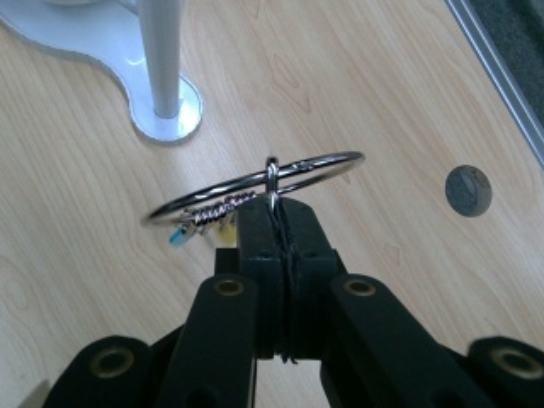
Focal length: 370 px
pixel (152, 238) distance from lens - 286 millimetres
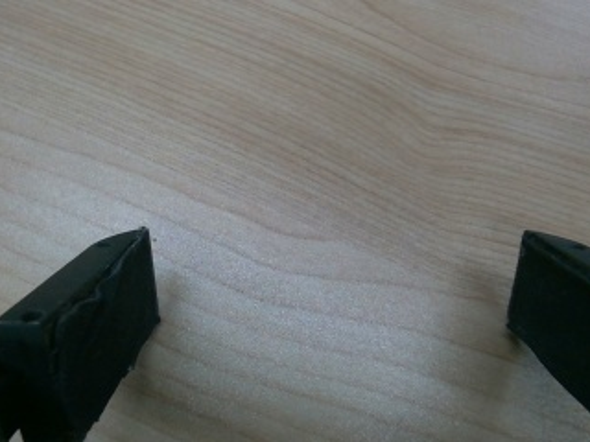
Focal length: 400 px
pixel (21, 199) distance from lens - 113 millimetres
